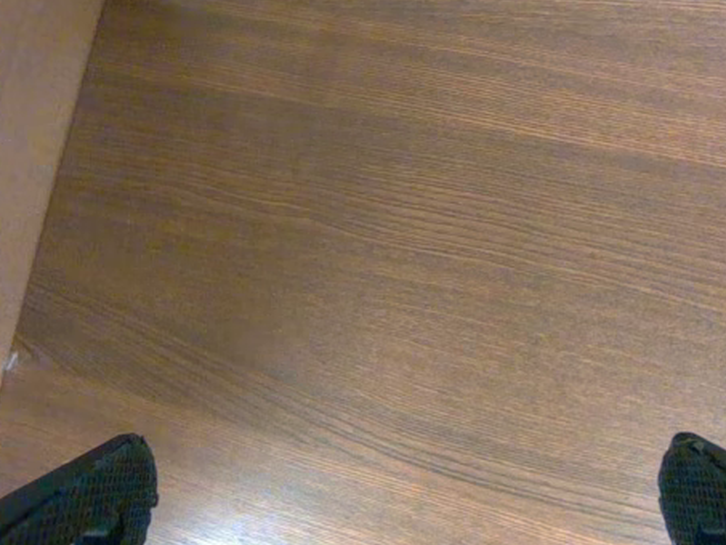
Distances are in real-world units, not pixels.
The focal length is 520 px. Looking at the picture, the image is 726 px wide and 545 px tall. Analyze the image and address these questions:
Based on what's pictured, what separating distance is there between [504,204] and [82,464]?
14.09 inches

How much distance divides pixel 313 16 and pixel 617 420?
415 mm

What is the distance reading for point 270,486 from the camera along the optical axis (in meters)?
0.43

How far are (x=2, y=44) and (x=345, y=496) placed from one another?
0.46 meters

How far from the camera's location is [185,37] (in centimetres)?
49.9

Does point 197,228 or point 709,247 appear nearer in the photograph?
point 709,247

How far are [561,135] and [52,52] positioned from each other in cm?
45.4

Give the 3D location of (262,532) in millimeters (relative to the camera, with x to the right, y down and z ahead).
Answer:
(-80, 209, 424)

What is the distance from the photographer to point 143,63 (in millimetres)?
509

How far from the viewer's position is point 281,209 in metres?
0.45

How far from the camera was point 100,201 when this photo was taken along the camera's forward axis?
50.5 cm

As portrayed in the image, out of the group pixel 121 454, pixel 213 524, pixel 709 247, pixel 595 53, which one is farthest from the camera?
pixel 213 524

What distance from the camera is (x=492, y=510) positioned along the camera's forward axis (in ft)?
1.23

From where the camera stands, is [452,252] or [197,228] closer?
[452,252]

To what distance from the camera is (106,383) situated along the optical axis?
481mm

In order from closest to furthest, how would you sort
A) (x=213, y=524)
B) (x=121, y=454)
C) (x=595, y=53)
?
1. (x=121, y=454)
2. (x=595, y=53)
3. (x=213, y=524)

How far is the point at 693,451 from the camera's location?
0.267 feet

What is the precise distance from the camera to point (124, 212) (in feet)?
1.63

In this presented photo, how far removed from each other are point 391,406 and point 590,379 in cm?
15.0

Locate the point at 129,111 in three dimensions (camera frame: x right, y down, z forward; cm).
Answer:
(-21.7, -15.0, 50.7)

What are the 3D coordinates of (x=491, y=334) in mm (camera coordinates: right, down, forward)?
(98, 47, 388)

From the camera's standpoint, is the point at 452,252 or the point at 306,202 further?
the point at 306,202

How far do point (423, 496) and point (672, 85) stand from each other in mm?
362
